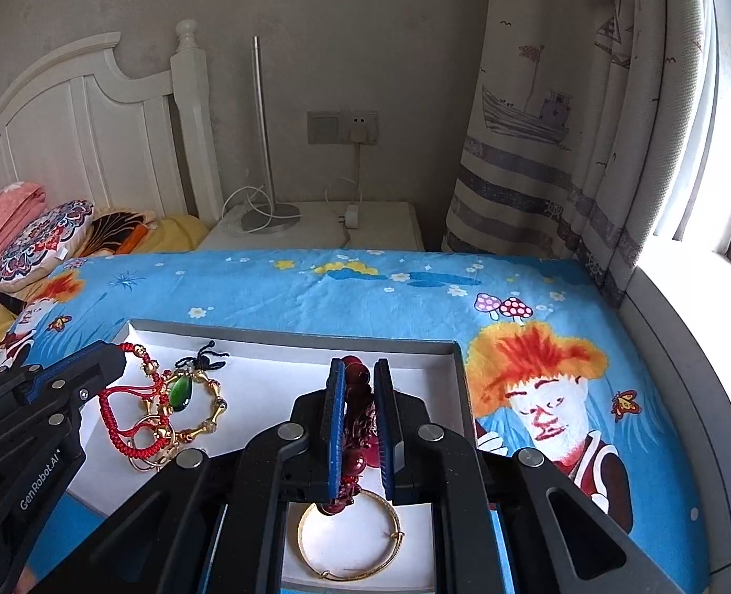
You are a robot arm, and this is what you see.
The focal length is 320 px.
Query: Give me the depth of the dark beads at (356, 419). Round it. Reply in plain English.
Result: Measured from the camera, the dark beads at (356, 419) is 12 cm away.
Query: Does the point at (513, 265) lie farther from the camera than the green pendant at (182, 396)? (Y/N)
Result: Y
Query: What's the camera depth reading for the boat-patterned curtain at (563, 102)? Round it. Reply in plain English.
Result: The distance between the lens and the boat-patterned curtain at (563, 102) is 38 cm.
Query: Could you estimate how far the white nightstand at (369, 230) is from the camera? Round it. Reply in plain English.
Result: The white nightstand at (369, 230) lies at roughly 71 cm from the camera.
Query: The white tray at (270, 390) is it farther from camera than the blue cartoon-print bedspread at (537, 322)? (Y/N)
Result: N
